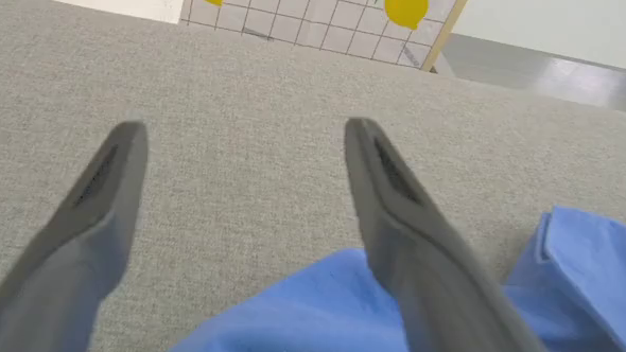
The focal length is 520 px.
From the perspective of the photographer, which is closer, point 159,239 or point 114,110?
point 159,239

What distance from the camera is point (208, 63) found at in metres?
0.350

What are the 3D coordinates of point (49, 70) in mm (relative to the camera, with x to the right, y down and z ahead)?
(-157, -62, 288)

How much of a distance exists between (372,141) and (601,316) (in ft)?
0.551

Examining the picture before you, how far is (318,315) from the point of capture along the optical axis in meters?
0.197

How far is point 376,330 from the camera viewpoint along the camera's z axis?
7.80 inches

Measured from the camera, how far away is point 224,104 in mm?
314

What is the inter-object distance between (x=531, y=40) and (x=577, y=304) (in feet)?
3.667

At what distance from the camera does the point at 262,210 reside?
0.856 feet

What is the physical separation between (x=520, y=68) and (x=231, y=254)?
1.207 metres

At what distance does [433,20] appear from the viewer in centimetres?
95.1

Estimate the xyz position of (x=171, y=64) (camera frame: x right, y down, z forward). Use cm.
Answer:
(-9.4, -7.4, 33.3)

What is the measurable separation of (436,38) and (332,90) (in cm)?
67.2

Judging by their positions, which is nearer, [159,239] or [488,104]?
[159,239]

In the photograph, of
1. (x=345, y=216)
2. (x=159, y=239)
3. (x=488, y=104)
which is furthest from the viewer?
(x=488, y=104)

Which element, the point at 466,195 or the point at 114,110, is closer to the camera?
the point at 114,110

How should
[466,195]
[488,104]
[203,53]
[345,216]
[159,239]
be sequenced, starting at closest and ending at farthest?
[159,239]
[345,216]
[466,195]
[203,53]
[488,104]

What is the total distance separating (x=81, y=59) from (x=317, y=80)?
0.162 metres

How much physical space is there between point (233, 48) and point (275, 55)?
3.2 centimetres

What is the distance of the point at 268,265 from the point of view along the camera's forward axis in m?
0.240

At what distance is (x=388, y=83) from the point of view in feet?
1.306

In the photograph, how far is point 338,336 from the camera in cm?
18.9

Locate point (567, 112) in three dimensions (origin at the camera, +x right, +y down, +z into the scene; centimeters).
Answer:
(20.0, -5.3, 44.9)
